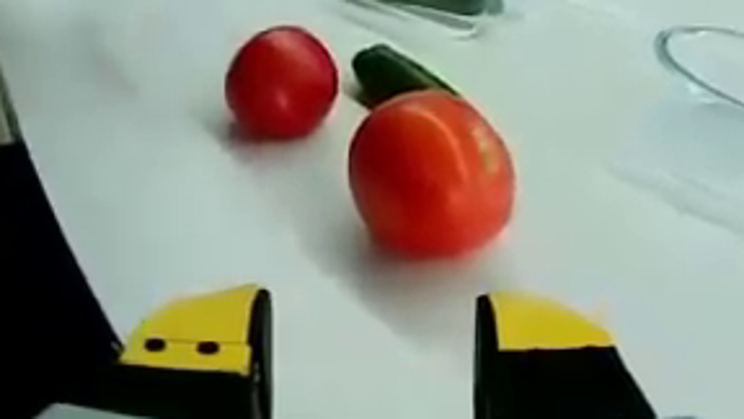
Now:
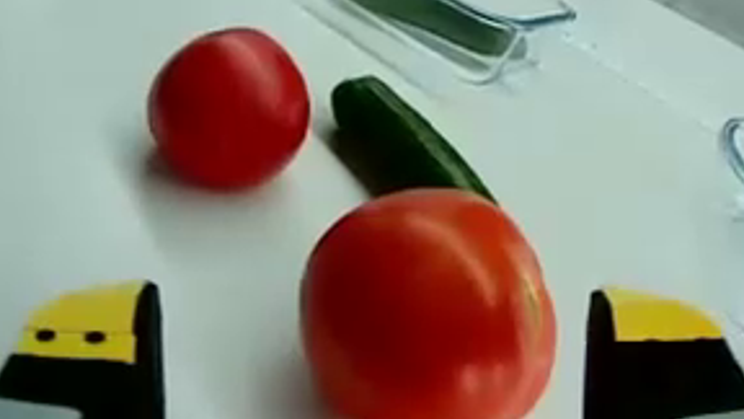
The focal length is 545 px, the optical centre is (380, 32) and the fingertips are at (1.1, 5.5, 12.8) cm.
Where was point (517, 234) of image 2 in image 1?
[478, 114]
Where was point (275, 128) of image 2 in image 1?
[316, 89]
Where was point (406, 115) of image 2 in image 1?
[409, 66]
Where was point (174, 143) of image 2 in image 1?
[247, 114]
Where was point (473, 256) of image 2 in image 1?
[448, 129]
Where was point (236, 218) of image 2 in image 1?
[299, 153]
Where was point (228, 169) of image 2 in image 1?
[289, 123]
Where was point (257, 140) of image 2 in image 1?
[305, 100]
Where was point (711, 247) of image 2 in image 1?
[675, 133]
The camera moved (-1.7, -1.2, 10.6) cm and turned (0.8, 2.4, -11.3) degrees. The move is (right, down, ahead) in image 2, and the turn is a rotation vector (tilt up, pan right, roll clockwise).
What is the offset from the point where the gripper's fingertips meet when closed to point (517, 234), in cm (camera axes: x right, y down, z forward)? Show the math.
Same point in image 1: (478, 114)
Lens distortion: too large to triangulate
Estimated depth ≈ 14.1 cm
Right of the camera ≈ 3.8 cm
Down from the camera ≈ 5.6 cm
Offset = (right, down, depth) − fingertips = (3.8, 5.6, 14.1) − (1.1, 5.5, 12.8) = (2.7, 0.1, 1.3) cm
Would the fingertips close on that exact spot? maybe
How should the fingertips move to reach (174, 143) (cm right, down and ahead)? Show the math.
Same point in image 1: (247, 114)
Lens distortion: too large to triangulate
Estimated depth ≈ 20.7 cm
Right of the camera ≈ -8.4 cm
Down from the camera ≈ 4.5 cm
Offset = (right, down, depth) − fingertips = (-8.4, 4.5, 20.7) − (1.1, 5.5, 12.8) = (-9.5, -1.0, 7.9) cm
Would the fingertips close on that exact spot? no
